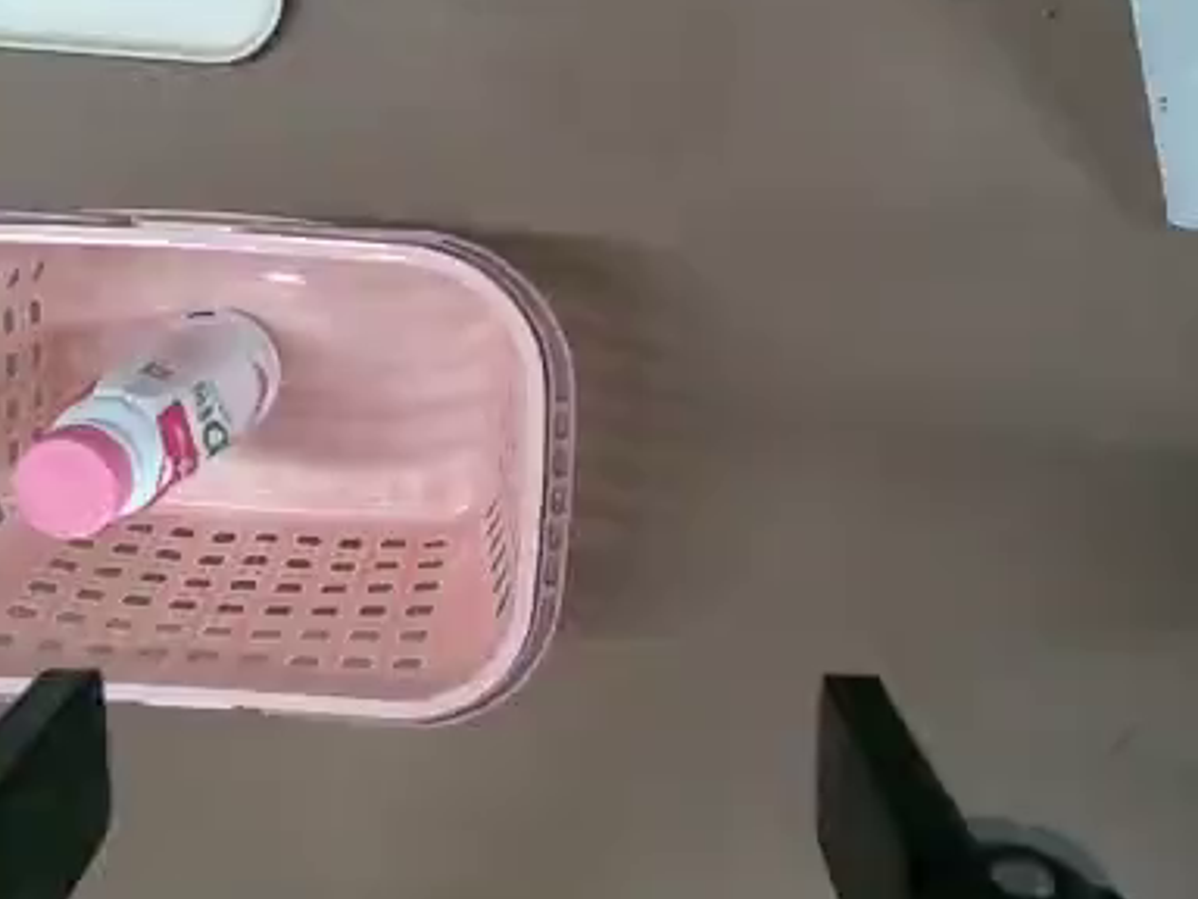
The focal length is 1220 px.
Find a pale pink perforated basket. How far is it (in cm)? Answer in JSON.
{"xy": [360, 563], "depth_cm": 60.6}
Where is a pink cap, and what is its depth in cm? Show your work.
Location: (76, 476)
Opposite edges: (16, 494), (129, 471)
Span in the image = √((129 - 16)² + (494 - 471)²) = 115 px
True span ≈ 4.0 cm
Depth = focal length × true span / span in the image = 1220 × 4.0 / 115 = 42.4 cm
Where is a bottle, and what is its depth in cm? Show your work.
Location: (173, 407)
Opposite edges: (109, 376), (184, 476)
Span in the image = √((184 - 109)² + (476 - 376)²) = 125 px
True span ≈ 5.1 cm
Depth = focal length × true span / span in the image = 1220 × 5.1 / 125 = 49.8 cm
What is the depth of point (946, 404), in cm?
63.7
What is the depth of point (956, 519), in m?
0.647
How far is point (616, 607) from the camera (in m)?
0.658
